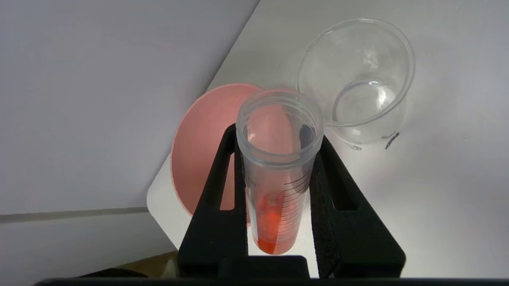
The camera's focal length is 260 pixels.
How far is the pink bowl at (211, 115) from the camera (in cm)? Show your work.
Physical span ≈ 13.1 cm
Opposite edges: (175, 189), (232, 84)
Span in the image = √((232 - 175)² + (189 - 84)²) = 119 px
Distance = focal length · physical span / span in the image = 260 · 13.1 / 119 = 28.6 cm
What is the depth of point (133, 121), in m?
0.324
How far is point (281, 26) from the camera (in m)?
0.342
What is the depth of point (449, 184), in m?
0.229
